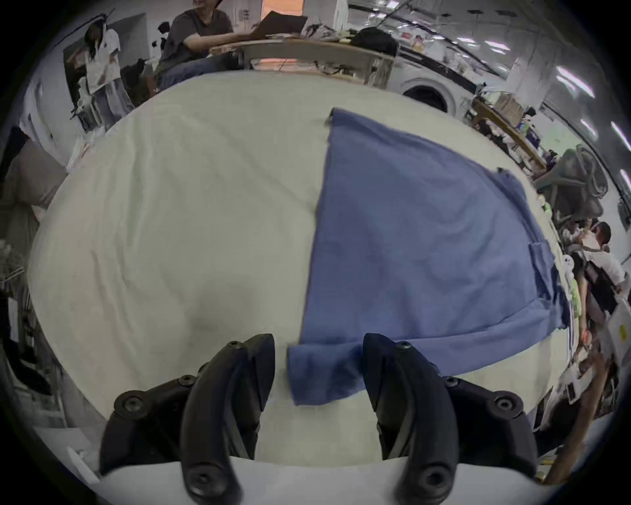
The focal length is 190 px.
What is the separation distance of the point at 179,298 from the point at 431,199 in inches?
11.84

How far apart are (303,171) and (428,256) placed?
16.4 centimetres

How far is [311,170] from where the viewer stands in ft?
0.668

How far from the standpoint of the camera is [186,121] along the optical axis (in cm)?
24.6

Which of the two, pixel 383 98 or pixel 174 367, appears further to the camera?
pixel 383 98

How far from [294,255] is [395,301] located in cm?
9.3

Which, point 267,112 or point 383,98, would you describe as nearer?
point 267,112

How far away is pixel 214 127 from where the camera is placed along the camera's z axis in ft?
0.772

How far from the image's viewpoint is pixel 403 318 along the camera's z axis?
0.465 ft

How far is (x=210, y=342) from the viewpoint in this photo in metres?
0.113

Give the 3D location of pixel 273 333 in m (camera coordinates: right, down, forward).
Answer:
(-0.030, 0.057, 0.123)

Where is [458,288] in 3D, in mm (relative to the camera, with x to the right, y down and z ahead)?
(154, 38, 161)

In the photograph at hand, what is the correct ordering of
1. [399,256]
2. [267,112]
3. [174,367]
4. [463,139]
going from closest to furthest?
[174,367] < [399,256] < [267,112] < [463,139]

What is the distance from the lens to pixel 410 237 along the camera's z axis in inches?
6.98

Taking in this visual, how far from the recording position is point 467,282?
0.165 meters

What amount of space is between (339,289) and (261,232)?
82 mm

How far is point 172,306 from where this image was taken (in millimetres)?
119

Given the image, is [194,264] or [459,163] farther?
[459,163]

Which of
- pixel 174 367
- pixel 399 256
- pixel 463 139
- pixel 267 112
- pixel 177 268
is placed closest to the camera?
pixel 174 367

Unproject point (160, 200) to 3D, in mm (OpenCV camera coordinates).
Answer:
(-177, -60, 161)

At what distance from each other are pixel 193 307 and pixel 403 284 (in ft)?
0.576

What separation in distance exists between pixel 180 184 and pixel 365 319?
24.0 centimetres

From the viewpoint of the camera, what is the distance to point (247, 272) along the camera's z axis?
0.461ft
